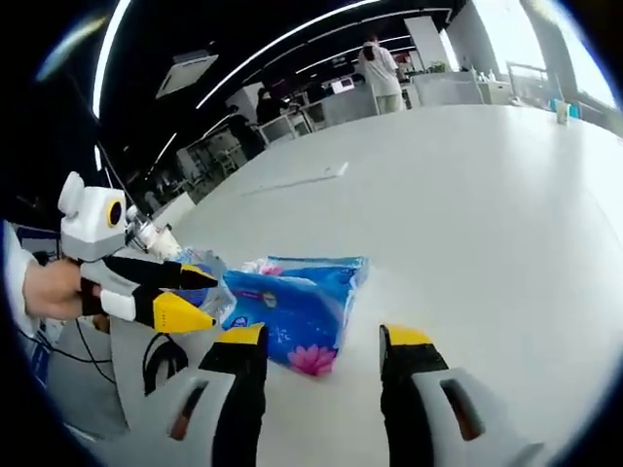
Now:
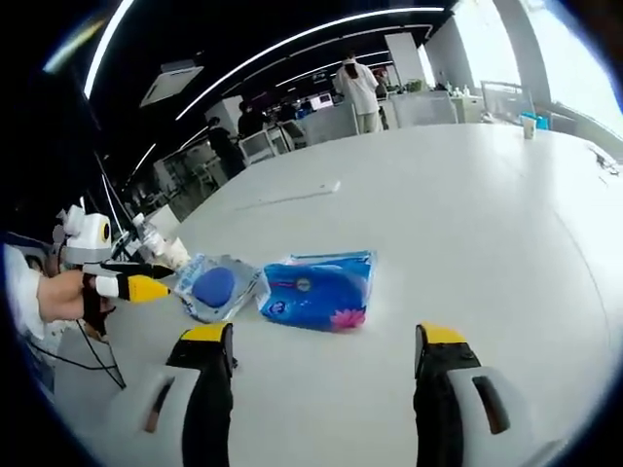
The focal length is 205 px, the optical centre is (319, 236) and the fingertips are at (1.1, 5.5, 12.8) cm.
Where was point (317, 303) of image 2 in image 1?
[284, 325]
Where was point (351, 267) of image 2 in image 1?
[327, 286]
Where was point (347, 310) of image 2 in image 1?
[313, 348]
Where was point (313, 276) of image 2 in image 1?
[280, 292]
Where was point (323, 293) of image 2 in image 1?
[291, 314]
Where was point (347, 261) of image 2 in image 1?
[329, 271]
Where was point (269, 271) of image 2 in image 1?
[228, 279]
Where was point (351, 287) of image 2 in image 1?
[325, 312]
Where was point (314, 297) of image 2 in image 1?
[281, 317]
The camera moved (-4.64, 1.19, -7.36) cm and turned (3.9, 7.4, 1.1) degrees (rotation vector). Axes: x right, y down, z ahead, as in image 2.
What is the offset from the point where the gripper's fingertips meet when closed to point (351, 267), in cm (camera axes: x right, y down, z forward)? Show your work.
Same point in image 1: (327, 286)
Lens distortion: small
Without the rotation = (327, 286) rotated by (-3.9, -7.4, -1.1) degrees = (301, 301)
Shift in x = 301 − 351 = -50 px
Pixels from centre = 301 − 319 = -18 px
Depth = (focal length × move right − pixels from centre × move ahead) ÷ shift = (205 × (-4.64) − (-18) × (-7.36)) ÷ (-50) = (-951.2 − 132.48) ÷ (-50) = -1083.68 ÷ (-50) = 21.7 cm
Right of the camera = (x − centre x) × depth ÷ focal length = (351 − 319) × 21.7 ÷ 205 = 3.4 cm
Down from the camera = (y − centre y) × depth ÷ focal length = (267 − 236) × 21.7 ÷ 205 = 3.3 cm
From the fingertips = (right, down, depth) − fingertips = (3.4, 3.3, 21.7) − (1.1, 5.5, 12.8) = (2.3, -2.2, 8.9) cm
Is that point where the fingertips would close? no
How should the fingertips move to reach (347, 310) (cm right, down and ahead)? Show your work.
Same point in image 1: (313, 348)
Lens distortion: large, but it mostly cancels out here
Without the rotation = (313, 348) rotated by (-3.9, -7.4, -1.1) degrees = (288, 369)
Shift in x = 288 − 347 = -59 px
Pixels from centre = 288 − 319 = -31 px
Depth = (focal length × move right − pixels from centre × move ahead) ÷ shift = (205 × (-4.64) − (-31) × (-7.36)) ÷ (-59) = (-951.2 − 228.16) ÷ (-59) = -1179.36 ÷ (-59) = 20.0 cm
Right of the camera ≈ 2.8 cm
Down from the camera ≈ 7.7 cm
From the fingertips = (right, down, depth) − fingertips = (2.8, 7.7, 20.0) − (1.1, 5.5, 12.8) = (1.7, 2.2, 7.2) cm
Is that point where the fingertips would close? no
